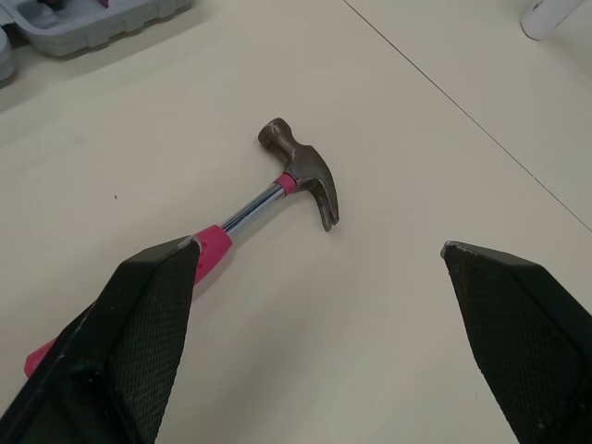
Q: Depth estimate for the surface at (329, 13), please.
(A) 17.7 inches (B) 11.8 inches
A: (B) 11.8 inches
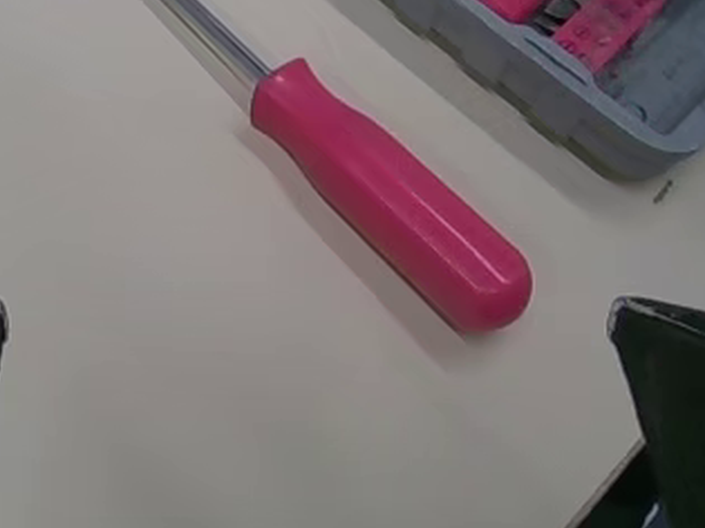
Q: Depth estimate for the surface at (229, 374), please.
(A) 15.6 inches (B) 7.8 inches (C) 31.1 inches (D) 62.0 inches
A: (B) 7.8 inches
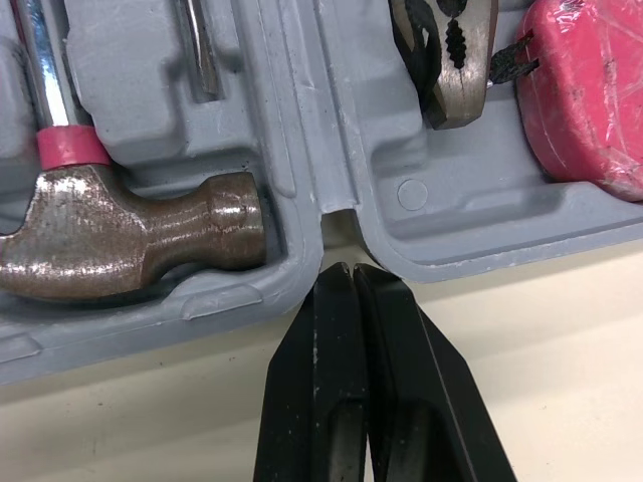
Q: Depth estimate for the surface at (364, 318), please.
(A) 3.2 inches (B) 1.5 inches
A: (A) 3.2 inches
